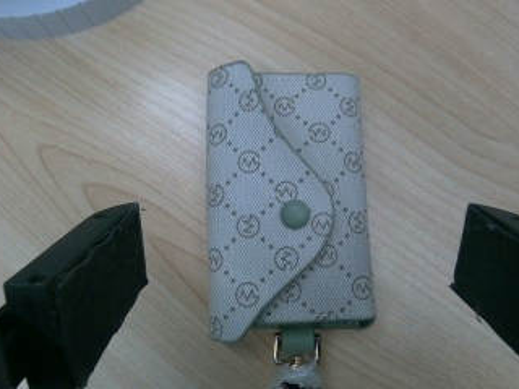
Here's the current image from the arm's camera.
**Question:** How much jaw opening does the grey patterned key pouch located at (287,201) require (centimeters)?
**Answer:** My estimate is 6.0 centimeters.

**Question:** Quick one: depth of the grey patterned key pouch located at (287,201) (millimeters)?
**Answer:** It's 129 millimeters away.

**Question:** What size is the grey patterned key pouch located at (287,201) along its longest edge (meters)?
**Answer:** Best guess, 0.101 meters.

